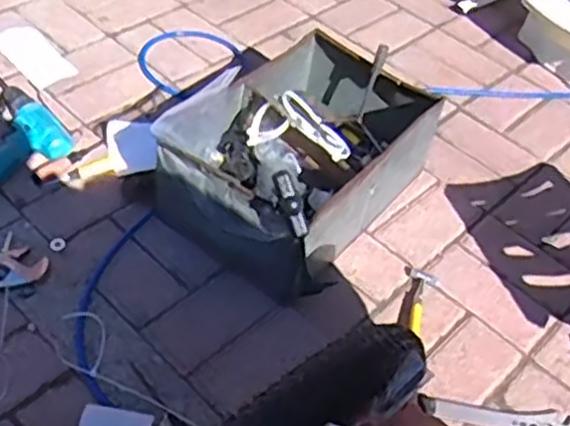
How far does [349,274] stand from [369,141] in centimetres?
26.6

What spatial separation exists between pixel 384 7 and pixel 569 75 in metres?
0.424

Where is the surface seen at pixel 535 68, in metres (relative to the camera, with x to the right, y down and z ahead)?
(0.520, -0.301, 1.521)

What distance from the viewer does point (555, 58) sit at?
1.498 metres

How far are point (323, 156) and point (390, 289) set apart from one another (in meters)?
0.226

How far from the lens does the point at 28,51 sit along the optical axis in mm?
1362

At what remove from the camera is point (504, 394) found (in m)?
1.010

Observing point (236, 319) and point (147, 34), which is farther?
point (147, 34)

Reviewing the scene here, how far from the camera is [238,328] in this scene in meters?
1.024

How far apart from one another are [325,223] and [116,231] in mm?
336

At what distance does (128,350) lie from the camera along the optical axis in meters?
0.971

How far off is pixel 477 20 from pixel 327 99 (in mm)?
525

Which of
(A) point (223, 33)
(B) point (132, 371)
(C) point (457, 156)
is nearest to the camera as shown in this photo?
(B) point (132, 371)

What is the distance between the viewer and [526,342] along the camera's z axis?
107.8 cm

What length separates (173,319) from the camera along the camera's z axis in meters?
1.014

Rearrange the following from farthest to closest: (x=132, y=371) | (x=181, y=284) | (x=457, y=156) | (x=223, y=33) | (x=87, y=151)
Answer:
(x=223, y=33) → (x=457, y=156) → (x=87, y=151) → (x=181, y=284) → (x=132, y=371)

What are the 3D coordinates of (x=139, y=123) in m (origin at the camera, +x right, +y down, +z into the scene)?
(-0.254, -0.155, 1.257)

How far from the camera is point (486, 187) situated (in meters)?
1.276

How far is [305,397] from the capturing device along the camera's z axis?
0.510 m

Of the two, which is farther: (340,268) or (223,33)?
(223,33)

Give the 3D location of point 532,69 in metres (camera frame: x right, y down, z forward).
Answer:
(0.516, -0.300, 1.526)

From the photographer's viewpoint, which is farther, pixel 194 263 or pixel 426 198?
pixel 426 198

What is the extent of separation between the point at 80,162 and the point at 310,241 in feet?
1.441
